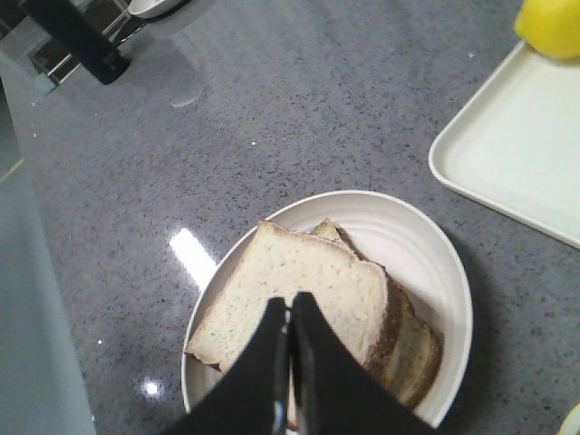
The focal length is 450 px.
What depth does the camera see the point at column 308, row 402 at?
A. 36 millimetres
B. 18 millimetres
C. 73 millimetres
C
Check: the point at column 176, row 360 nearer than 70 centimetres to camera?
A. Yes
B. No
A
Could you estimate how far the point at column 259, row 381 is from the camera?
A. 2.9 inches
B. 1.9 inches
A
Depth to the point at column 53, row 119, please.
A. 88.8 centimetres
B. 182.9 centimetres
A
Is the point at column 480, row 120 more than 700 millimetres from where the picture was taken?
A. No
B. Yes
A
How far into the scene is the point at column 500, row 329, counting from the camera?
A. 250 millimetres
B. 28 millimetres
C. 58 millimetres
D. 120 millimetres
A
